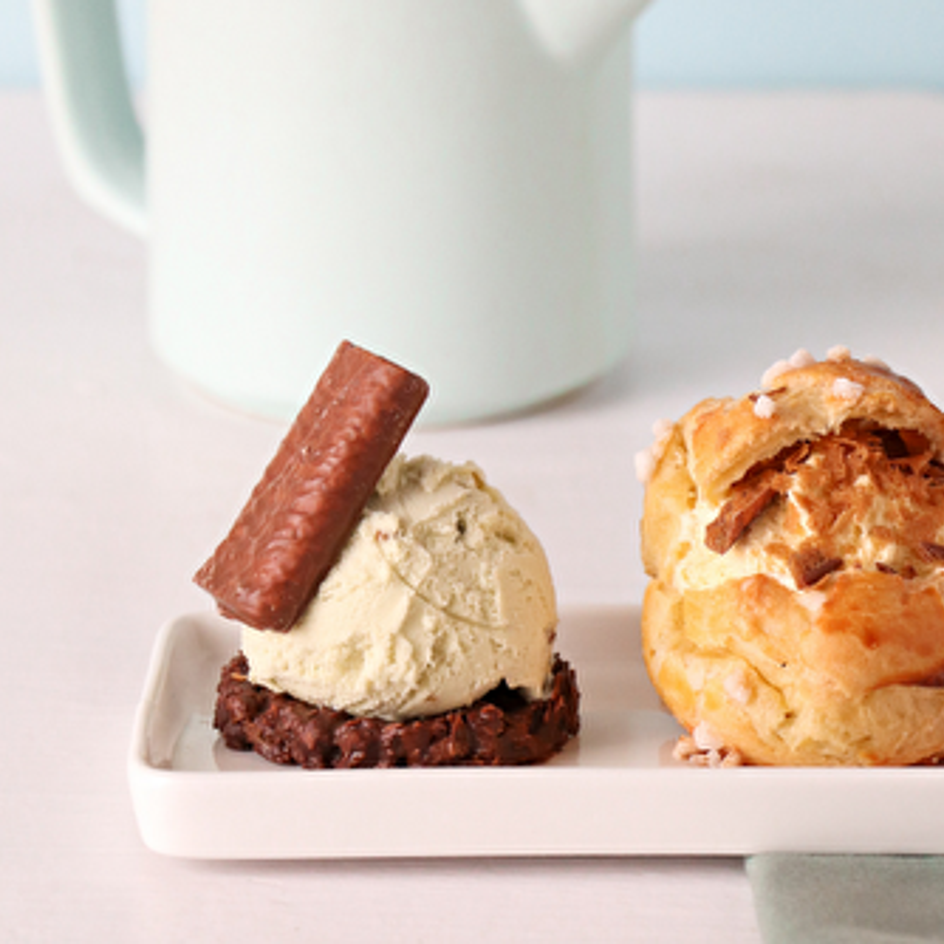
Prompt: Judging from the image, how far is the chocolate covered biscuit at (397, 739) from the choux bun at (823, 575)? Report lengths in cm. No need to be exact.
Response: It comes to 7 cm.

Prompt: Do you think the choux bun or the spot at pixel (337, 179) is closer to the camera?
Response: It's the choux bun.

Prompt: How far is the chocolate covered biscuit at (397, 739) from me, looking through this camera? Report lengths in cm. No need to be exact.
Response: The camera is 45 cm from the chocolate covered biscuit at (397, 739).

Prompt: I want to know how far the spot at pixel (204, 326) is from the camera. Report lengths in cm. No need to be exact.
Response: Roughly 64 cm.

